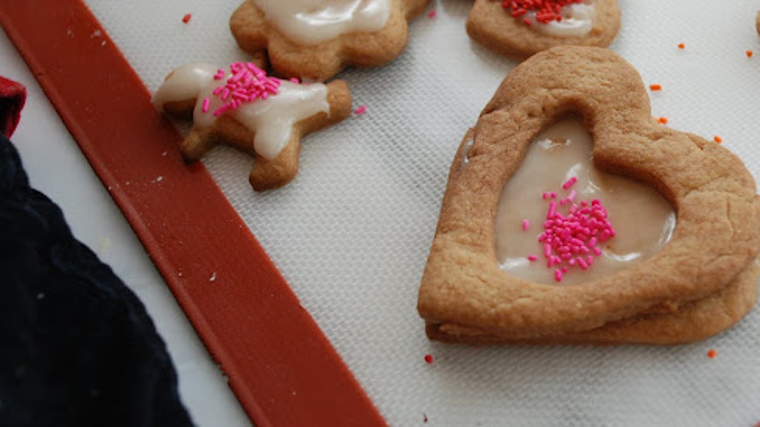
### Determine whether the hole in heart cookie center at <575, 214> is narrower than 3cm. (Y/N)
N

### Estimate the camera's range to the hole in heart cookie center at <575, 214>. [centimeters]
~34.8cm

